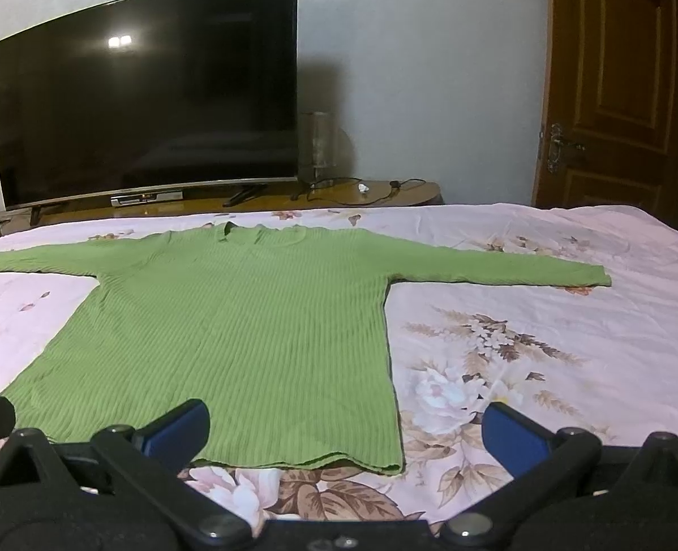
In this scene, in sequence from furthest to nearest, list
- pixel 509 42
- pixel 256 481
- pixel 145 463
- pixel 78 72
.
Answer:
1. pixel 509 42
2. pixel 78 72
3. pixel 256 481
4. pixel 145 463

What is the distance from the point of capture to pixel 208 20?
109.1 centimetres

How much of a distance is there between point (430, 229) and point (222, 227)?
0.40 meters

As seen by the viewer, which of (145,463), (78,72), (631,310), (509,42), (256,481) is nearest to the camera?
(145,463)

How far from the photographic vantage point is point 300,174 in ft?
4.72

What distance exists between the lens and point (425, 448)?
0.996 feet

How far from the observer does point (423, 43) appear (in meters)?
1.39

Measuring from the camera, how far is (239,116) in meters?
1.24

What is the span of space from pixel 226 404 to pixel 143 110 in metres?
1.20

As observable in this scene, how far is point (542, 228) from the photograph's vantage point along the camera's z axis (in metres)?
0.82

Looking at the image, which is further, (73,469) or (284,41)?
(284,41)

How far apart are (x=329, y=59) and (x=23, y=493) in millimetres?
1594

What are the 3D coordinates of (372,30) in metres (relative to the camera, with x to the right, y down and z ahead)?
(0.117, -0.906, 1.365)

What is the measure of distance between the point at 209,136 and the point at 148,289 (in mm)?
854

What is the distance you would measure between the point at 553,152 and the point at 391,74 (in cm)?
67.6

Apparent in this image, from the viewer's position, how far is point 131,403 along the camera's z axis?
35.8cm

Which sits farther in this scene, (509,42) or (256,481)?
(509,42)

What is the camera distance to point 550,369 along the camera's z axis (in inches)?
15.20

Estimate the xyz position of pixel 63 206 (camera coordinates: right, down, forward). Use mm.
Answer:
(-1031, -273, 1323)

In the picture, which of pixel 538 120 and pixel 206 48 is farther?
pixel 538 120

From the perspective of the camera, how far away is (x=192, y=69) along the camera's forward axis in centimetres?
115.8

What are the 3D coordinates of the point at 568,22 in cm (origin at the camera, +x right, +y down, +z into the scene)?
(85.0, -96.9, 120.0)

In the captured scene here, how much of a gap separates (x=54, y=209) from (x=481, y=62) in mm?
1725
